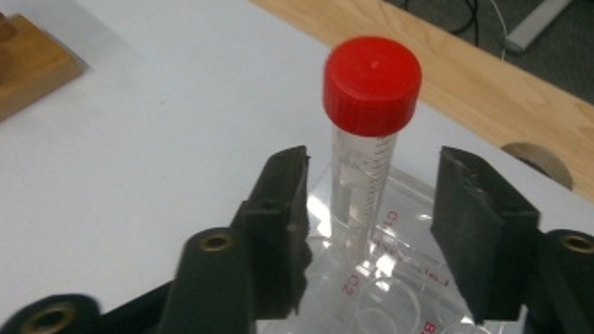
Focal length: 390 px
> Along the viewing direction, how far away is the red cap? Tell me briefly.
Close to 8.0 centimeters.
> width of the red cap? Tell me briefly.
Somewhere near 1.9 centimeters.
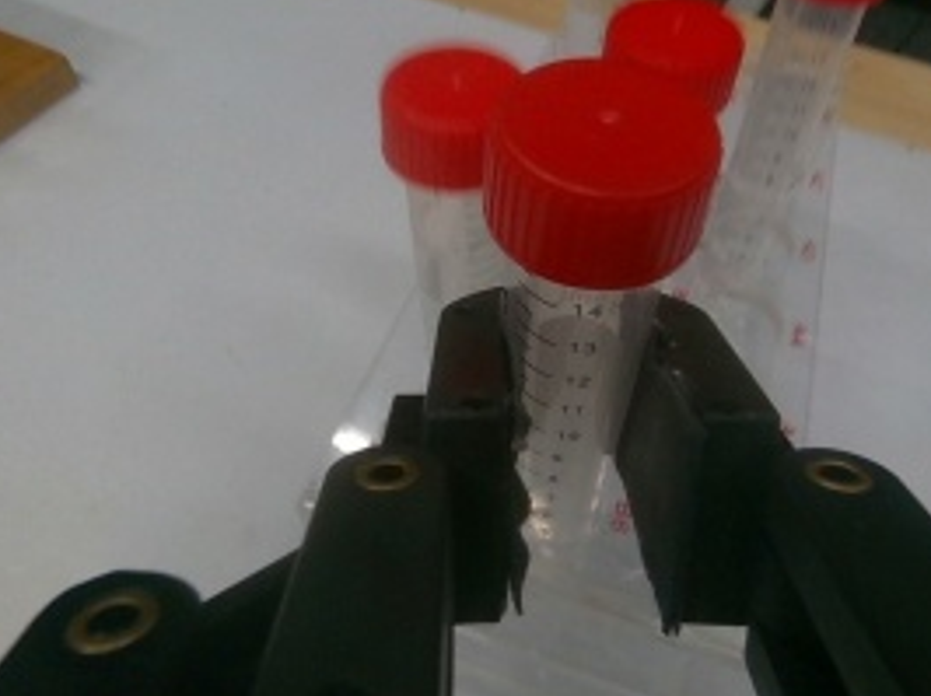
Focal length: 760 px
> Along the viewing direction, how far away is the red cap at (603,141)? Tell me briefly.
Close to 5.5 centimeters.
